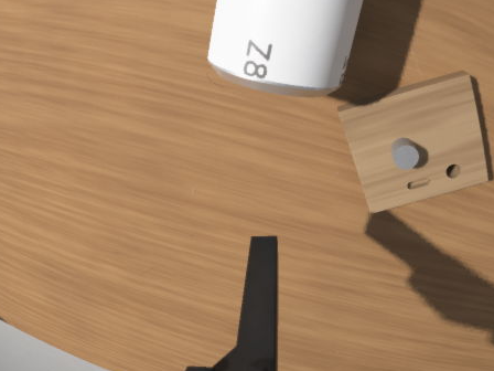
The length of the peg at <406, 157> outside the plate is 1.0 cm.
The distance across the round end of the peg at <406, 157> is 1.1 cm.
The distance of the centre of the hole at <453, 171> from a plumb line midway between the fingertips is 3.3 cm.
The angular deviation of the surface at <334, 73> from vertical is 31°.
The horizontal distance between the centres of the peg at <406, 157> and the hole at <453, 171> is 2.8 cm.
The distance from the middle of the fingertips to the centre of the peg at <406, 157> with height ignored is 2.1 cm.
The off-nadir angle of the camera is 29°.
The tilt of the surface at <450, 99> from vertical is 90°.
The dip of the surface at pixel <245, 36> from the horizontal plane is 20°.
